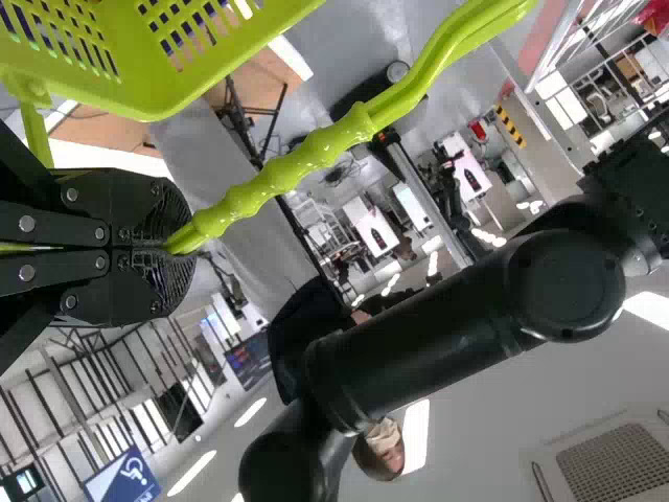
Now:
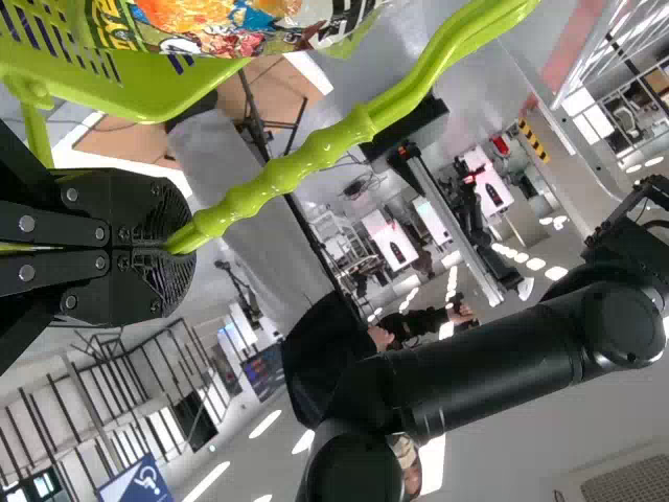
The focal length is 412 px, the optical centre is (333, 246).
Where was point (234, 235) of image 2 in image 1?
hidden
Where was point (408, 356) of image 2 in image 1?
moved
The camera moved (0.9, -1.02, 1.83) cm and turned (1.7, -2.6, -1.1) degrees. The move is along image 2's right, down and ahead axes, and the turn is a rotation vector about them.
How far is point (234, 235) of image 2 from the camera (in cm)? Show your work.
Match in image 1: hidden, so can't triangulate
Depth by eye ≈ 151.0 cm
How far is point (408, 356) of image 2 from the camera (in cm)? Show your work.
Match in image 1: it moved, so can't triangulate
Depth by eye ≈ 37.7 cm
